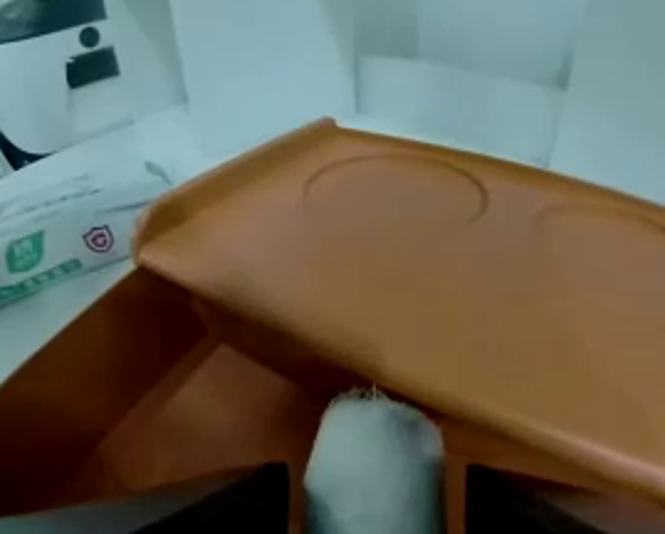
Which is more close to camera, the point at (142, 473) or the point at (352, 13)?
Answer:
The point at (142, 473).
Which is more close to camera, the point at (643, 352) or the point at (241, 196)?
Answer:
The point at (643, 352).
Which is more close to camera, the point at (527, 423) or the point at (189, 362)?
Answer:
The point at (527, 423).
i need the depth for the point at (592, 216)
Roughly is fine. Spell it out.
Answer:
Fourteen centimetres.
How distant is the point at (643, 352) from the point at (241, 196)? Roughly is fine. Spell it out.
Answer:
Sixteen centimetres.
